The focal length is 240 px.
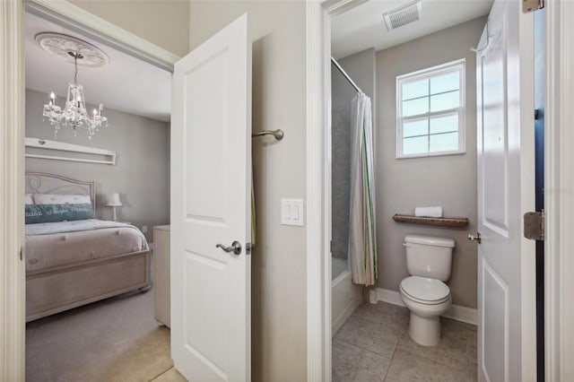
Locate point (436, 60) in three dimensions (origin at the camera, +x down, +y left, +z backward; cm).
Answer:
(-125, -143, -232)

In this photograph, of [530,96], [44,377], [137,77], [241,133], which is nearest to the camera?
[530,96]

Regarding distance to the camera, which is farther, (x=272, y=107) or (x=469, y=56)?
(x=469, y=56)

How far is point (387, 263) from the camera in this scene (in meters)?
2.55

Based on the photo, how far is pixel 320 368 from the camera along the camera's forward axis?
3.58ft

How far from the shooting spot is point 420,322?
6.17 ft

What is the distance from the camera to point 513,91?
877 millimetres

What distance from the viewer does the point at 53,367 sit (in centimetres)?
166

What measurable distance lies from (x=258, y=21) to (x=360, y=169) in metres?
1.47

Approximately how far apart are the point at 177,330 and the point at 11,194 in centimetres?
114

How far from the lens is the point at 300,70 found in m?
1.17

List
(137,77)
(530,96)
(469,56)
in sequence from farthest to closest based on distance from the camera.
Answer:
1. (137,77)
2. (469,56)
3. (530,96)

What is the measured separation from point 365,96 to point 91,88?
393 cm

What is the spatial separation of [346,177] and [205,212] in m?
1.51

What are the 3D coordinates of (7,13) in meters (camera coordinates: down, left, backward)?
(-0.73, 1.15, -1.00)

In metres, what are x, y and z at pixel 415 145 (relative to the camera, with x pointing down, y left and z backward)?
(-0.46, -1.31, -2.46)

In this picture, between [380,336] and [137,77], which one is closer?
[380,336]

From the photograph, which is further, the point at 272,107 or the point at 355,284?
the point at 355,284

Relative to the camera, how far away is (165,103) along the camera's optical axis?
4.29 metres

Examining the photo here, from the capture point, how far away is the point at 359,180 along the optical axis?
228 centimetres

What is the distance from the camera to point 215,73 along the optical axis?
1294 mm

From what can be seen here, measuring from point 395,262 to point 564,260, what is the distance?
75.6 inches

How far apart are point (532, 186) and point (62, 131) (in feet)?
18.5
